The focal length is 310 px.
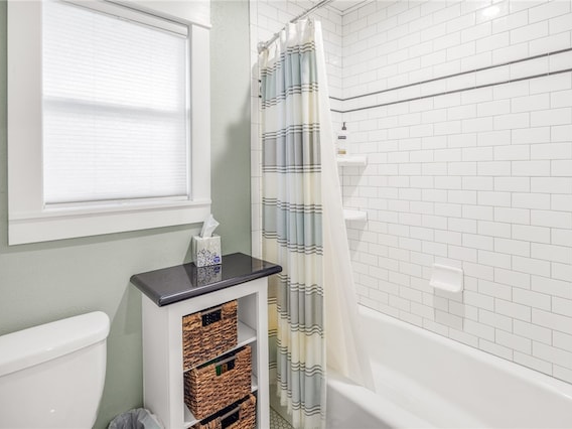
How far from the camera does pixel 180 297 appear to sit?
1.25 metres

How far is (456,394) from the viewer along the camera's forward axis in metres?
1.78

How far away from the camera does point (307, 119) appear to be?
145 cm

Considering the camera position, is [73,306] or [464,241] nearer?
[73,306]

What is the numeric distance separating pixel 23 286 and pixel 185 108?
103 centimetres

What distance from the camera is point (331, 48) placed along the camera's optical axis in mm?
2391

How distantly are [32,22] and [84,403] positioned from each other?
4.67 feet

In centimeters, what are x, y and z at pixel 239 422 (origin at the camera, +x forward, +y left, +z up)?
(149, 22, -99)

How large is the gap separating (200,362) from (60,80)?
4.27ft

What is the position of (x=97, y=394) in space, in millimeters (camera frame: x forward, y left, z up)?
(1211, 717, -685)

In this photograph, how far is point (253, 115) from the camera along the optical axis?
1865 millimetres

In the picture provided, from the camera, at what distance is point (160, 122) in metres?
1.54

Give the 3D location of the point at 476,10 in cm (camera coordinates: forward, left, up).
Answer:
(167, -106, 113)

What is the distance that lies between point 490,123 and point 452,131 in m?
0.21

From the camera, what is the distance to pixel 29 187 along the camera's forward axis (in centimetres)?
121

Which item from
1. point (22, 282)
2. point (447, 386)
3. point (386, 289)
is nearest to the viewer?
point (22, 282)

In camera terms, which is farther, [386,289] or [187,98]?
[386,289]

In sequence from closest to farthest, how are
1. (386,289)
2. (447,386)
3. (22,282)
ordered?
1. (22,282)
2. (447,386)
3. (386,289)

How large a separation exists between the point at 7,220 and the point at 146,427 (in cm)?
101

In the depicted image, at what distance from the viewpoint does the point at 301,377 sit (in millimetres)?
1588

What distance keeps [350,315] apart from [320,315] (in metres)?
0.15

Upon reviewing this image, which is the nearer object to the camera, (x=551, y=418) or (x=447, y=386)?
(x=551, y=418)

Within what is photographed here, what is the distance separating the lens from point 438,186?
190 centimetres
